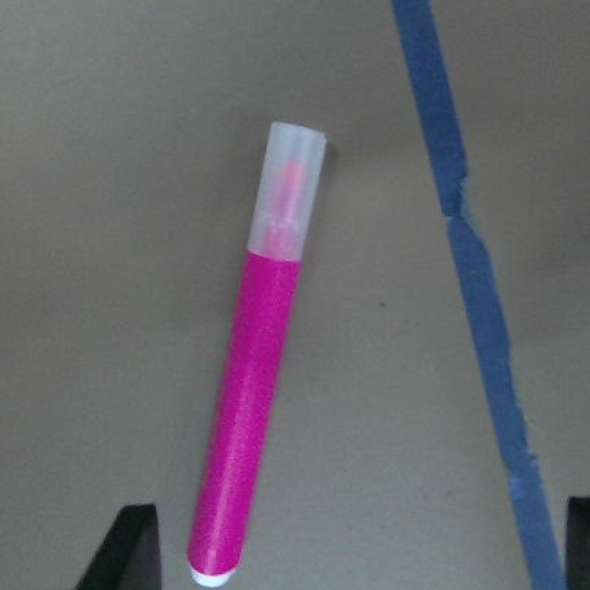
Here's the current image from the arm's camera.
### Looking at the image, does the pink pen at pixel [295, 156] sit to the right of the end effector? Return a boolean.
False

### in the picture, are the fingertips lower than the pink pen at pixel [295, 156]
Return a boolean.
True

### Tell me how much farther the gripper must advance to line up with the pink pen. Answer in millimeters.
About 24 mm

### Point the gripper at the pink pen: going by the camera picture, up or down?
Up

